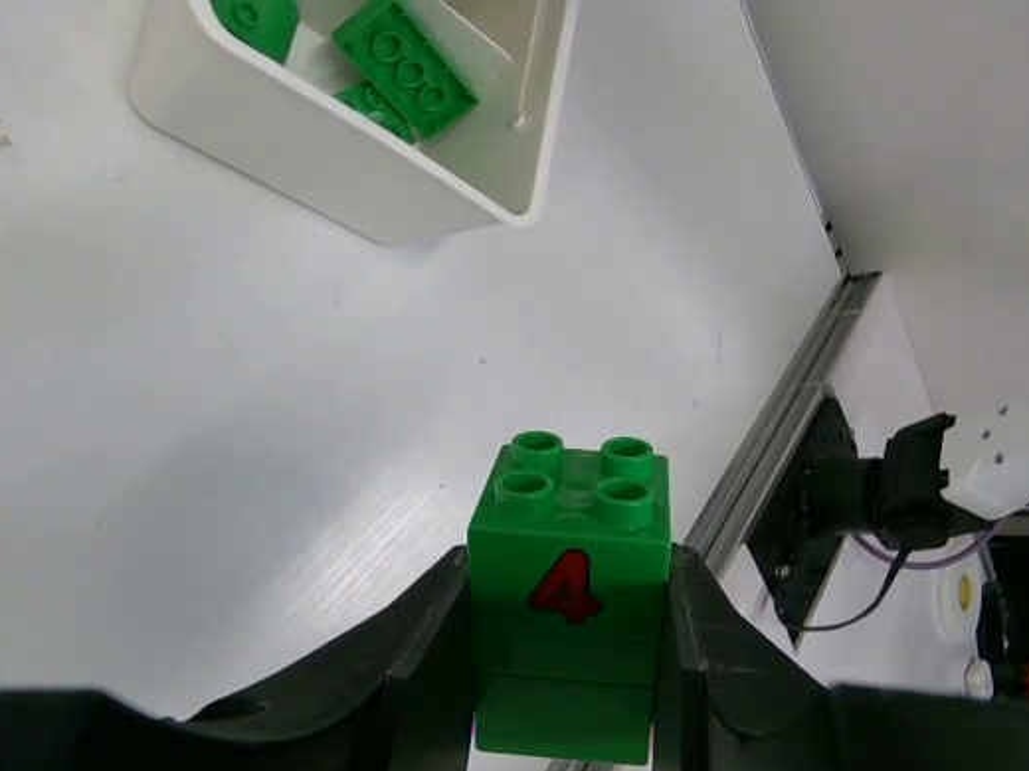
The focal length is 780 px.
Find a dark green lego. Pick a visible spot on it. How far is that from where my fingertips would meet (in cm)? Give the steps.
Where the fingertips would meet: pixel (550, 568), depth ≈ 14.9 cm
Dark green lego: pixel (570, 524), depth ≈ 12.3 cm
Ahead = object depth − fingertip depth = 12.3 − 14.9 = -2.6 cm
Right of the fingertips ≈ 0.4 cm
Down from the fingertips ≈ -1.0 cm
Straight-line distance = √(ahead² + right² + down²) = √((-2.6)² + 0.4² + (-1.0)²) = 2.8 cm
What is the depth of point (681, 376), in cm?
54.7
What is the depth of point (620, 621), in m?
0.126
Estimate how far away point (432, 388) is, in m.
0.390
